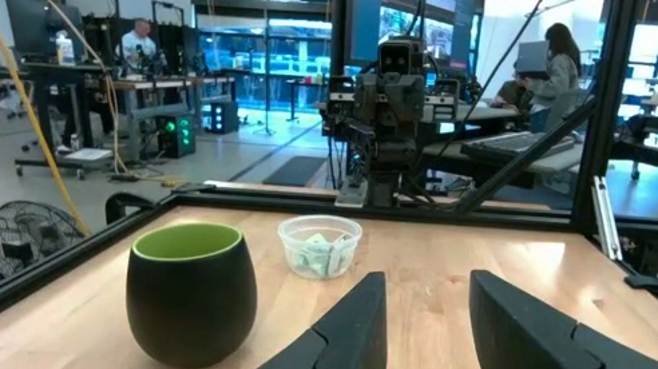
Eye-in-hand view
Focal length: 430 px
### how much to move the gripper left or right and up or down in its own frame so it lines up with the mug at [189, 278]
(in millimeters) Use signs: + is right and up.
-157, -104

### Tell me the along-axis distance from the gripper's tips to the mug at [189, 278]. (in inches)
7

